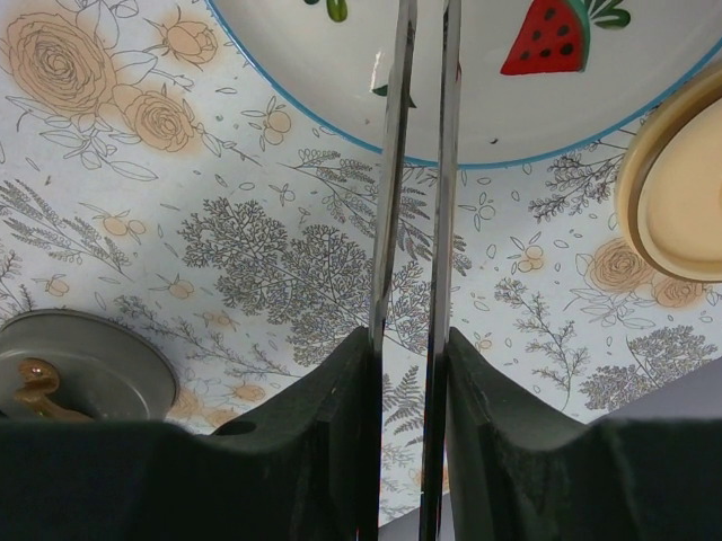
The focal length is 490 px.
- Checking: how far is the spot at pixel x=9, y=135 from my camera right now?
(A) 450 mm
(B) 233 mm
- B
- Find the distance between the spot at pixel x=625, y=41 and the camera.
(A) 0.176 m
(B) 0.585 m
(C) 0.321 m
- A
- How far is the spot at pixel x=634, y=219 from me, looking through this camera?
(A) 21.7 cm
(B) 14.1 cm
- A
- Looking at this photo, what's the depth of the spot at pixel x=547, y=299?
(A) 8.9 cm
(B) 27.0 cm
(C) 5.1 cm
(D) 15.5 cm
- B
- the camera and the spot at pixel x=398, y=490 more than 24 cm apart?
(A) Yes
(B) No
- A
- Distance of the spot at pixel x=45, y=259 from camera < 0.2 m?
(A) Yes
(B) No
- B
